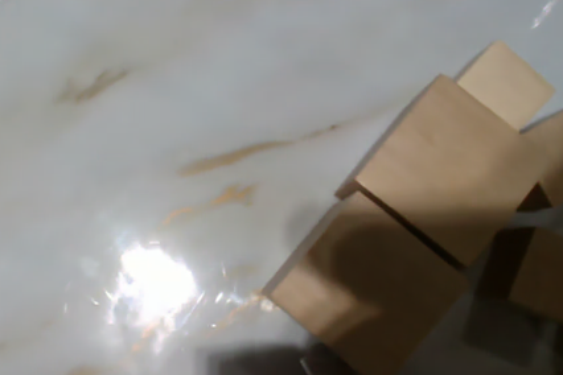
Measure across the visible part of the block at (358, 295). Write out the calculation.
Real span ≈ 4.8 cm
Opposite edges: (322, 340), (411, 233)
Span in the image = √((411 − 322)² + (340 − 233)²) = 139 px
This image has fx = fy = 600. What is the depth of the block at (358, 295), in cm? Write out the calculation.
Distance = focal length × real span ÷ span in the image = 600 × 4.8 ÷ 139 = 20.7 cm
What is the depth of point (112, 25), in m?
0.262
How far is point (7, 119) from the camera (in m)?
0.261
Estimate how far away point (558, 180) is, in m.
0.226
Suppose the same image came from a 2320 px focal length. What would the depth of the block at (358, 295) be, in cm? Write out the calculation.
Distance = focal length × real span ÷ span in the image = 2320 × 4.8 ÷ 139 = 80.1 cm
